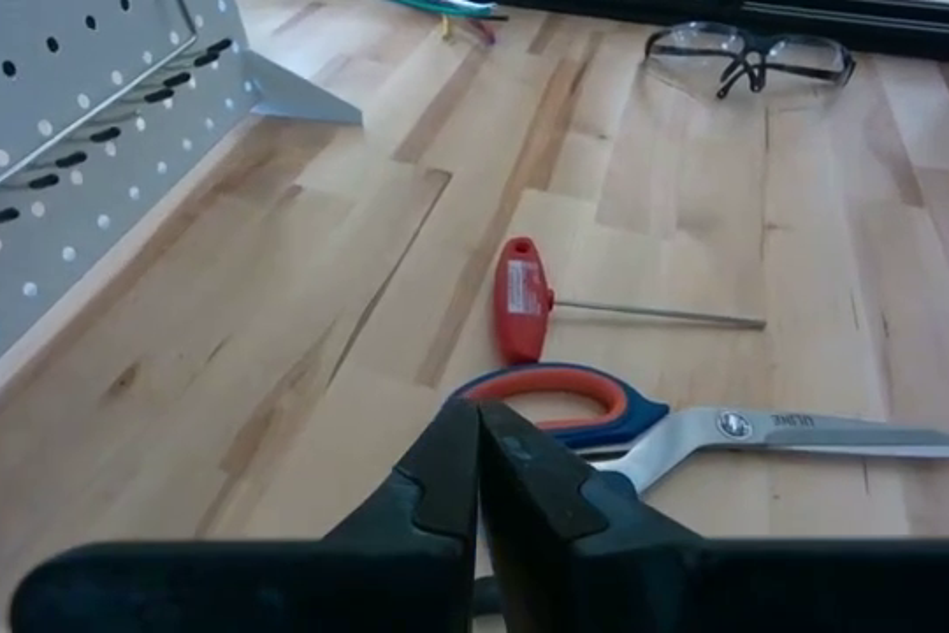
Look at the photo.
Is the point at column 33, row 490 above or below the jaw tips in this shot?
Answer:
Below
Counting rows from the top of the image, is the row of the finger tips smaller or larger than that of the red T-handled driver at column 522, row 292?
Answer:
Larger
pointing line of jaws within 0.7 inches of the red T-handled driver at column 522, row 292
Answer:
Nope
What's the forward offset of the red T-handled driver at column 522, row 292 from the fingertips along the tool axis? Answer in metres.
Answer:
0.150
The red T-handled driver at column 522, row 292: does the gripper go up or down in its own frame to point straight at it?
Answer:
down
